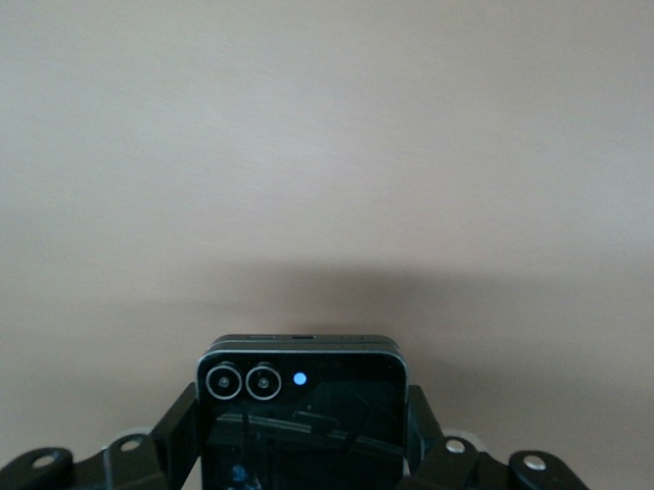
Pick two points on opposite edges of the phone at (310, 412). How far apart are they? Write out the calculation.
True span ≈ 7.3 cm
Edges: (198, 412), (406, 412)
Apparent span = 406 − 198 = 208 px
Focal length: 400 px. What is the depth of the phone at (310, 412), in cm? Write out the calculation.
Distance from the camera = focal length × true span / apparent span = 400 × 7.3 / 208 = 14.0 cm
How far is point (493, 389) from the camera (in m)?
0.235
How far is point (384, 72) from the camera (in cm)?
21.4
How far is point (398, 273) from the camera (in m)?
0.226
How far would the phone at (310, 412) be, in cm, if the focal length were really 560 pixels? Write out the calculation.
Distance from the camera = focal length × true span / apparent span = 560 × 7.3 / 208 = 19.7 cm
